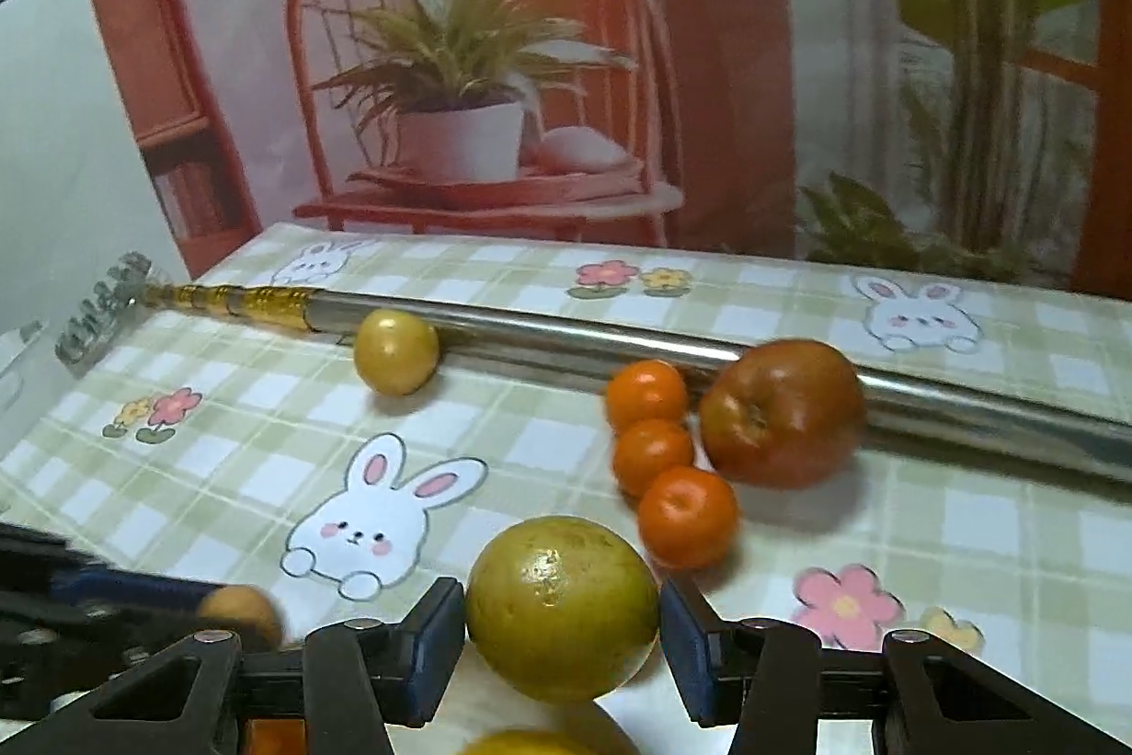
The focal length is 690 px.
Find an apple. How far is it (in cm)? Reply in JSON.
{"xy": [785, 414], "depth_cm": 24.6}
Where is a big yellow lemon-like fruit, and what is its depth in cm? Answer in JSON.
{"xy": [504, 754], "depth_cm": 16.2}
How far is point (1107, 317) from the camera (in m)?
0.340
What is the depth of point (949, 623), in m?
0.220
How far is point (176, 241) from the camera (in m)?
0.883
